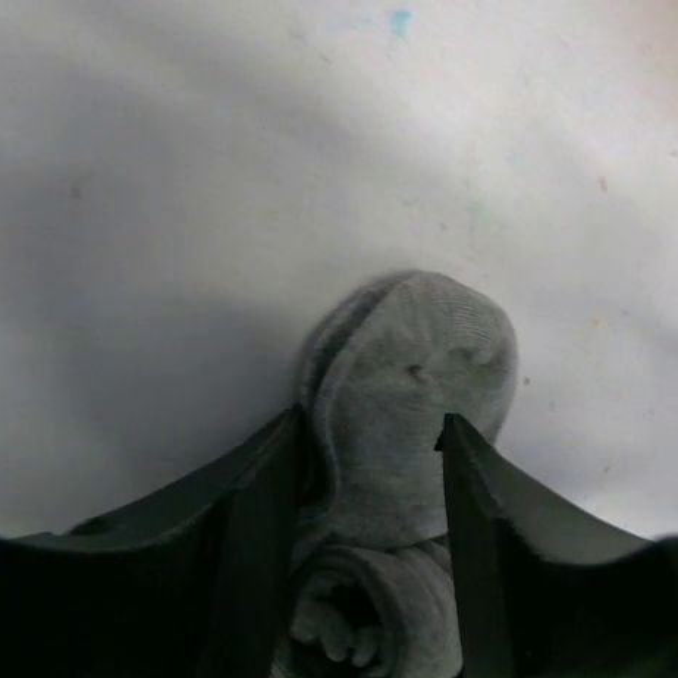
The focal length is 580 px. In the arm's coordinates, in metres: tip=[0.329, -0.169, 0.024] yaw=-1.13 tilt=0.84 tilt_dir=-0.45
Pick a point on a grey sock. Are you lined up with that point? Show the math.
Grey sock: at (420, 348)
Going straight down, the gripper lands at: (367, 422)
Gap right in the image ≈ 0.017 m
Gap up in the image ≈ 0.016 m
Image right, in the arm's axes = (cos(yaw), sin(yaw)) = (cos(-1.13), sin(-1.13)) = (0.427, -0.904)
Image up, in the arm's axes = (-sin(yaw), cos(yaw)) = (0.904, 0.427)
Move = gap right × image right + gap up × image up = 0.017 × (0.427, -0.904) + 0.016 × (0.904, 0.427) = (0.022, -0.009) m
Target = tip + move = (0.329, -0.169) + (0.022, -0.009) = (0.351, -0.178) m
Distance to move = √(0.022² + (-0.009)²) = 0.024 m
Lined up (within 0.02 m)? 0.024 ≥ 0.02, so no
